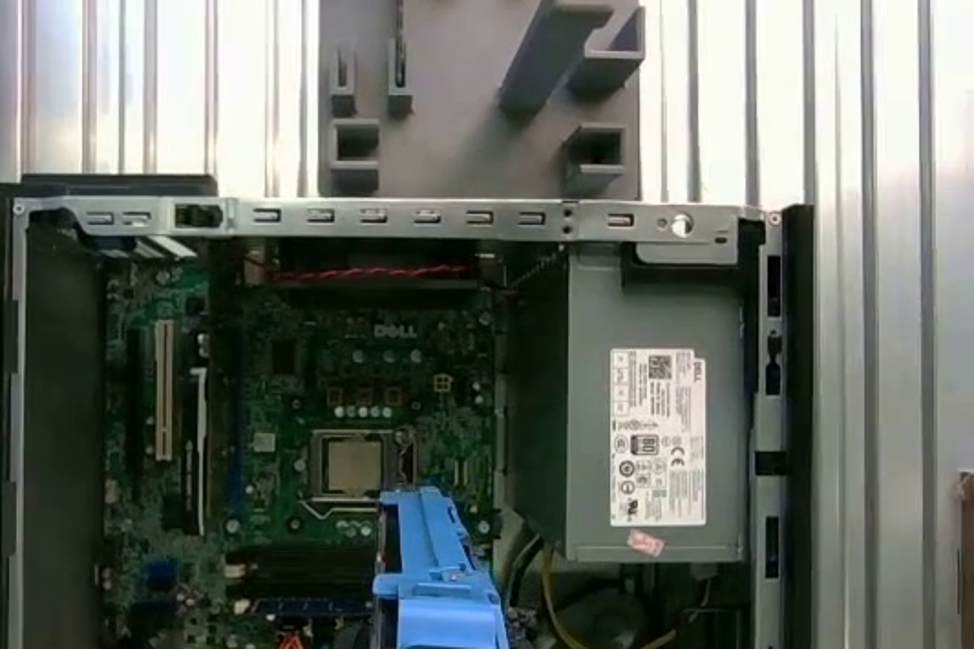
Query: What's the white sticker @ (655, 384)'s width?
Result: approx. 4.1 cm
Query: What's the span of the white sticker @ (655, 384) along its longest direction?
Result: approx. 7.7 cm
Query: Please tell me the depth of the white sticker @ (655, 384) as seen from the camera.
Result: approx. 31.6 cm
